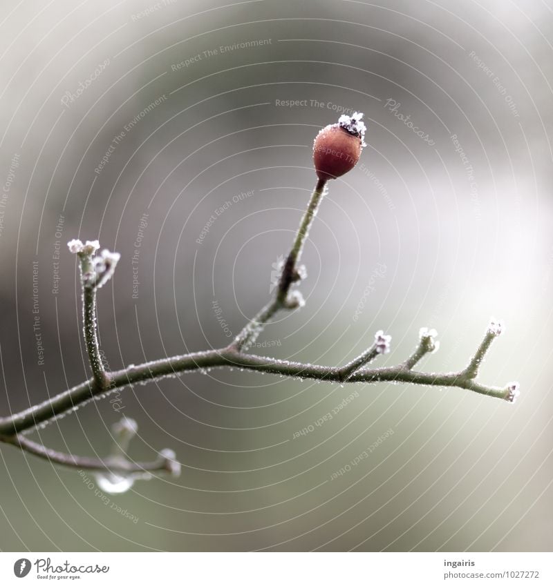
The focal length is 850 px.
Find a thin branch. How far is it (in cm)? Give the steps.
Position in the image: (89, 288)
Edges: (89, 240), (96, 385)
Span in the image = √((96 - 89)² + (385 - 240)²) = 145 px
True span ≈ 2.2 cm
Distance from the camera = focal length · true span / span in the image = 850 · 2.2 / 145 = 12.9 cm
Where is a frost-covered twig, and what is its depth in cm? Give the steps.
Position in the image: (483, 348)
Edges: (467, 377), (498, 321)
Span in the image = √((498 - 467)² + (377 - 321)²) = 64 px
True span ≈ 1.0 cm
Distance from the camera = focal length · true span / span in the image = 850 · 1.0 / 64 = 13.3 cm
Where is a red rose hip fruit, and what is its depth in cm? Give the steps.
Position in the image: (339, 146)
Edges: (319, 179), (359, 113)
Span in the image = √((359 - 319)² + (179 - 113)²) = 77 px
True span ≈ 1.2 cm
Distance from the camera = focal length · true span / span in the image = 850 · 1.2 / 77 = 13.2 cm
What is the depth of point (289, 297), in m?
0.12
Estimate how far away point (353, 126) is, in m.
0.13
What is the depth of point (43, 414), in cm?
13.8
